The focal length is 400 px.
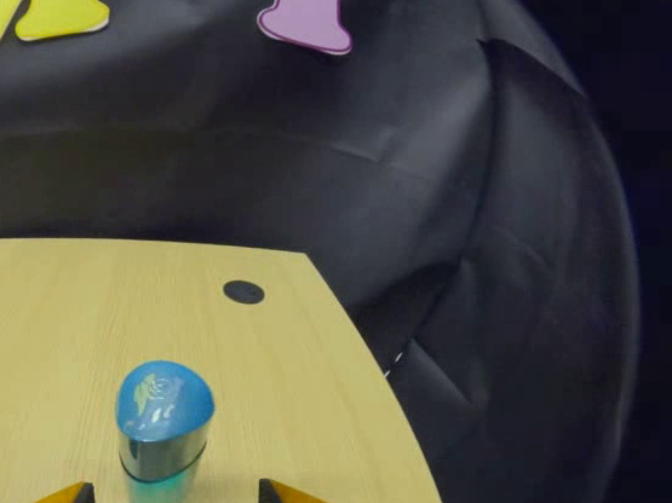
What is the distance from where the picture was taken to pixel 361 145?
650 millimetres

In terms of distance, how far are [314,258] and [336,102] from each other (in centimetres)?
32.6

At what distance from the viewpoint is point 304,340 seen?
42.0 centimetres

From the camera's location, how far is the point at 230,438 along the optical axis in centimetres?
25.7

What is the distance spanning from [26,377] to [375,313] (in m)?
0.71

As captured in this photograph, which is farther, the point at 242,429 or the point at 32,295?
the point at 32,295

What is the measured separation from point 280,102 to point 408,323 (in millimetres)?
610

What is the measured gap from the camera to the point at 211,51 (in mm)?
484

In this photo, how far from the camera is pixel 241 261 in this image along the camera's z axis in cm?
56.3

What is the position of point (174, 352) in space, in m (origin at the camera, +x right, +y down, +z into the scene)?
(-0.154, 0.111, 0.330)

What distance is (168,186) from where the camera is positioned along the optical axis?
55.5 centimetres

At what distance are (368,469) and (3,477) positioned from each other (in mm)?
294

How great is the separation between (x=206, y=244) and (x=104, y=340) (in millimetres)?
300

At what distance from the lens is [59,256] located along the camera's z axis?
1.427 feet

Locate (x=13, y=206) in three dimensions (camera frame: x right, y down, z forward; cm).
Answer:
(-50.8, -11.7, 45.6)

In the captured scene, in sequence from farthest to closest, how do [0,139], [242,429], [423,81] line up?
[423,81], [0,139], [242,429]

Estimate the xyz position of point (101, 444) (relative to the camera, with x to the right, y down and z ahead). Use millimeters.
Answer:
(-163, 162, 203)

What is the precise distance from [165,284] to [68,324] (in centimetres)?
14.6

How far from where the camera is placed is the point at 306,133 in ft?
1.98

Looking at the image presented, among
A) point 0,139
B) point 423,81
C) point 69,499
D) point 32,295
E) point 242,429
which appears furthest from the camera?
point 423,81

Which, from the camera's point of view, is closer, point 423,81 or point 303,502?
point 303,502

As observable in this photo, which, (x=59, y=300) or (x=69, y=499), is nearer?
(x=69, y=499)

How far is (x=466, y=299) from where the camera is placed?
84.7 centimetres
